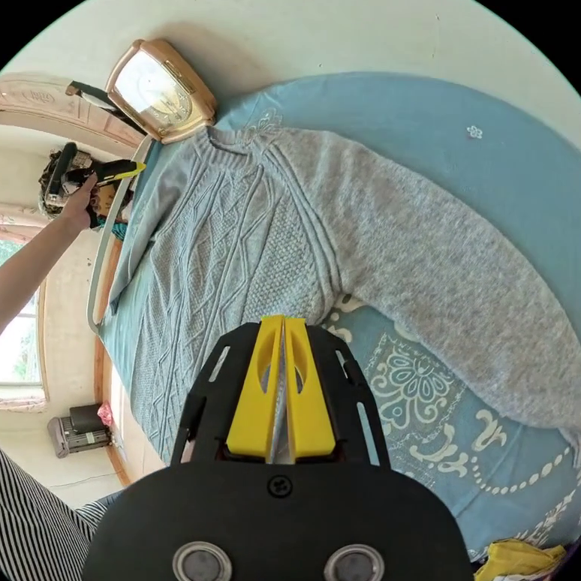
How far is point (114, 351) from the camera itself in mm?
582

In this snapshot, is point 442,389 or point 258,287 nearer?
point 442,389

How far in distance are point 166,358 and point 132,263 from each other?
1.098ft

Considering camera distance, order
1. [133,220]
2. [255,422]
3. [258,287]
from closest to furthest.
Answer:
[255,422], [258,287], [133,220]

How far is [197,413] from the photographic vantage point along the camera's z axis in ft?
0.200

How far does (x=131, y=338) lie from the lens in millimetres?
507

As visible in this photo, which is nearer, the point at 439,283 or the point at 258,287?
the point at 439,283

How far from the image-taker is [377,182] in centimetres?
22.0

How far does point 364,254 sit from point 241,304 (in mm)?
175

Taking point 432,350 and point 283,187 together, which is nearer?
point 432,350

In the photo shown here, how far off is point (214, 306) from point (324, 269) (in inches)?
7.42

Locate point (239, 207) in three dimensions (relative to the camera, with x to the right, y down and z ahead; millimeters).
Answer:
(-79, -134, 324)

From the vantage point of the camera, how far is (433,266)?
0.608 feet

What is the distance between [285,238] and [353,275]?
100 mm

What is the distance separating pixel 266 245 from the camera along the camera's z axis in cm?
28.3

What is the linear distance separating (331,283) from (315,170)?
14.6cm

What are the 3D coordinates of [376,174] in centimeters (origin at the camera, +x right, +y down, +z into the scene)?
(10.0, -13.8, 22.2)

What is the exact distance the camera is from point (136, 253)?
0.515 meters

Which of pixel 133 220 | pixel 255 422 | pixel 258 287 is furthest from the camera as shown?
pixel 133 220

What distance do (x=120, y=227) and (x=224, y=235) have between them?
2196mm

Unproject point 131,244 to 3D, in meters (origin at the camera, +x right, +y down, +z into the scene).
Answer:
(-0.541, -0.180, 0.606)

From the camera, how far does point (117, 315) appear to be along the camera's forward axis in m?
0.595

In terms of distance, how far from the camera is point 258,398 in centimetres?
6.8
